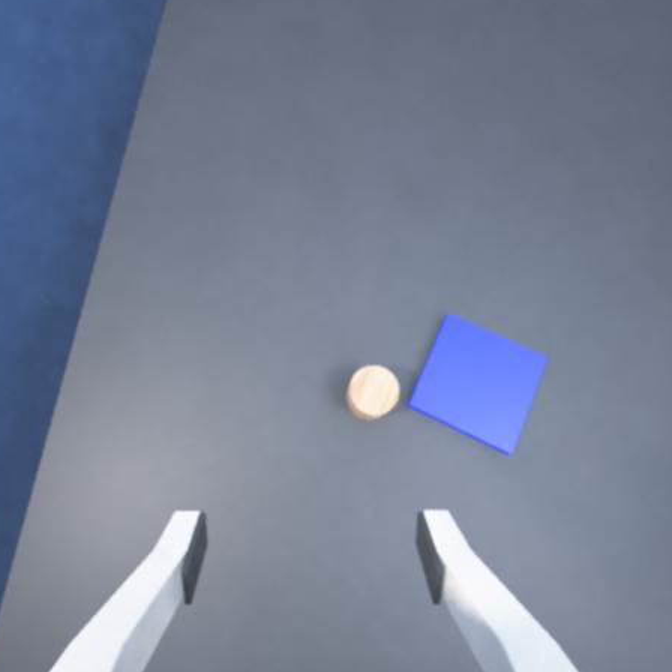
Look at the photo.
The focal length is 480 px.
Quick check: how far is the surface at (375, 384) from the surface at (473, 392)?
10 centimeters

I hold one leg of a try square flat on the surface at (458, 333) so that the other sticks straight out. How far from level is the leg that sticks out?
90°

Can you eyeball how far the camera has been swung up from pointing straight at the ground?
15°

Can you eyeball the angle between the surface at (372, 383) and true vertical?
90°

